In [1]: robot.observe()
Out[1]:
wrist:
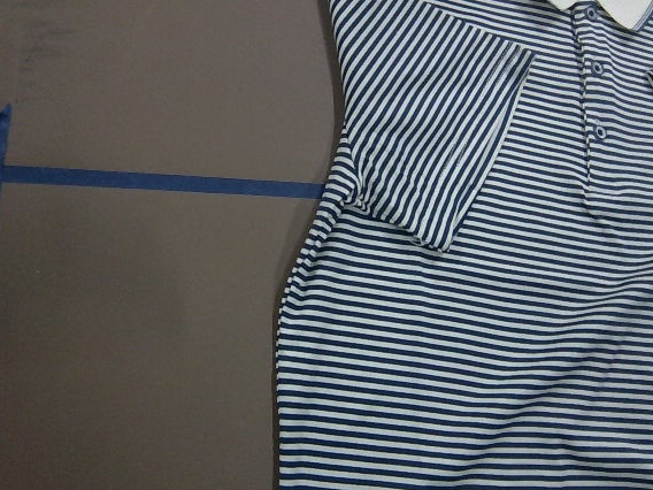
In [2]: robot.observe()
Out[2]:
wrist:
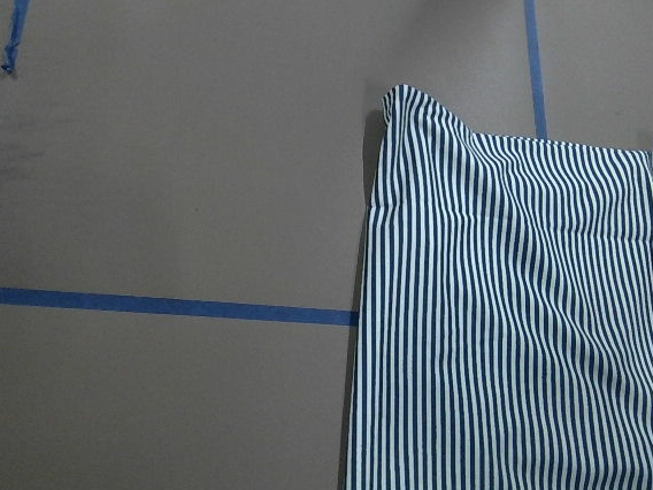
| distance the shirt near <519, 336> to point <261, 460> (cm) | 19.2 |
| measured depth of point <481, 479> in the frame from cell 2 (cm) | 34.7 |
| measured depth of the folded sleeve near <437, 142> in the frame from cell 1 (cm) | 35.8 |
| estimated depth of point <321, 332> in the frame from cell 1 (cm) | 31.4 |
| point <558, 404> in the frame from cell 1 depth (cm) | 33.7 |
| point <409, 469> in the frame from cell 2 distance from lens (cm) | 33.7 |
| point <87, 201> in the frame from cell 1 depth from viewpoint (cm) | 30.1 |
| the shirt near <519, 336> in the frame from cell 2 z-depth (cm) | 37.5 |
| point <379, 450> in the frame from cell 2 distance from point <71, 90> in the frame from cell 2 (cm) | 31.3 |
